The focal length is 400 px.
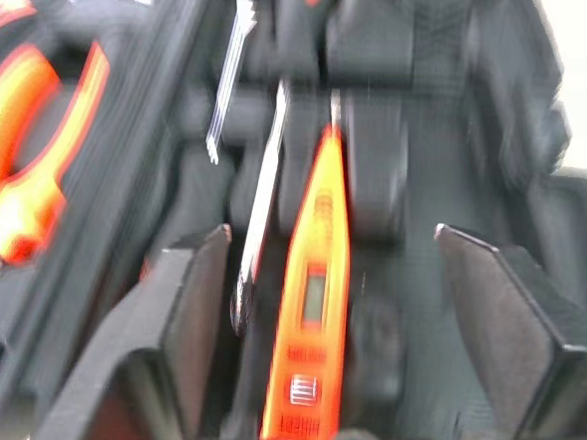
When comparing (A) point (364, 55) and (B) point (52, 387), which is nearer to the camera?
(B) point (52, 387)

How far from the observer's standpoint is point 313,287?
10.4 centimetres

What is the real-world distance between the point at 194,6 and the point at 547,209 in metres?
0.156

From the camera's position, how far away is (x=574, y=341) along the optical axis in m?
0.061

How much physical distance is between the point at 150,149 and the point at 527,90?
0.131m

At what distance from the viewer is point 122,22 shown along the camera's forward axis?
17.3 centimetres

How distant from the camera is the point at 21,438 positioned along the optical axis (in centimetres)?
10.3

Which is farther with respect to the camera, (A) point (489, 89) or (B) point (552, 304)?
(A) point (489, 89)

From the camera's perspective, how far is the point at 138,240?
122mm

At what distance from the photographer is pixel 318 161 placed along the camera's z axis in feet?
0.428

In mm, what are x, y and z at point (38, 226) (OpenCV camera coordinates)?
(-81, 2, 126)

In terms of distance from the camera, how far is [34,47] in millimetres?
170

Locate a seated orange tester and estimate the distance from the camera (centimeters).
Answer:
(312, 296), 10.3 centimeters

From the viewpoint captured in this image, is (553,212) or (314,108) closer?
(553,212)

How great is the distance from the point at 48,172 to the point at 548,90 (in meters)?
0.173

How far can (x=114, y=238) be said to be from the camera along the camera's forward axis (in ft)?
0.391

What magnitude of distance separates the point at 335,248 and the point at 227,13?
0.132 m

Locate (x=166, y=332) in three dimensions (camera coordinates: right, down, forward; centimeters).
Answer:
(-2.2, 2.0, 6.9)
